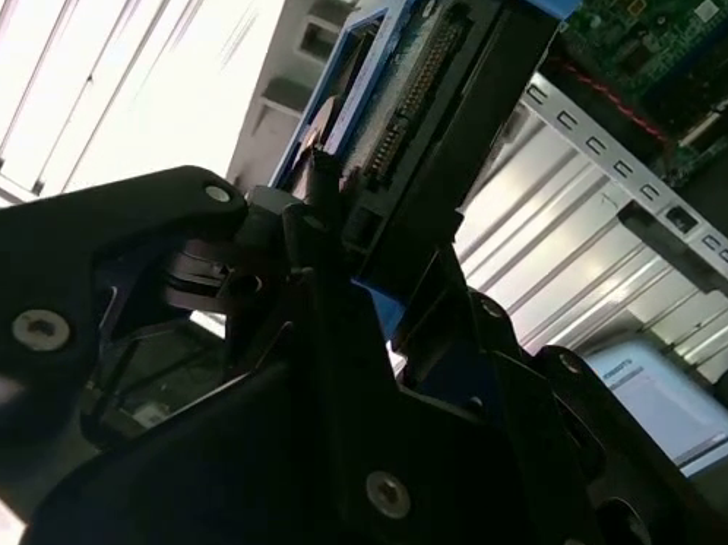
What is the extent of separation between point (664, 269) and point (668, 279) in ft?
0.040

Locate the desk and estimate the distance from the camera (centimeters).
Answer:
[91, 32], 44.9 centimeters

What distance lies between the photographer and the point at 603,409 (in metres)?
0.113

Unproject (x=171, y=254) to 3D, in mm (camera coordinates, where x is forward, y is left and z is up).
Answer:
(101, 34, 3)

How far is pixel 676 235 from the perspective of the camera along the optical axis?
36.4 cm

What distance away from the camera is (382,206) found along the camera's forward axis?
5.14 inches

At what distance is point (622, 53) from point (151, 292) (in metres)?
0.437

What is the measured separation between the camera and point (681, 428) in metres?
0.636

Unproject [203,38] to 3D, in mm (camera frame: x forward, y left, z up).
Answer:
(451, 128, 187)

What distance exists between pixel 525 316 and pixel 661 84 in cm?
25.0

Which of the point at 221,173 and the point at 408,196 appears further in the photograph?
the point at 221,173

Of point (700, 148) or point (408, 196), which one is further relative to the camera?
point (700, 148)

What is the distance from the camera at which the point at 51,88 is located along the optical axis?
0.475 m

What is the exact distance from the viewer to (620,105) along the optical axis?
30.6cm

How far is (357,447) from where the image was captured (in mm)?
68

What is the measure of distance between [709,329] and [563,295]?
157 mm

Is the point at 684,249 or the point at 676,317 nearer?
the point at 684,249

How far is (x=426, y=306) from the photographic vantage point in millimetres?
129
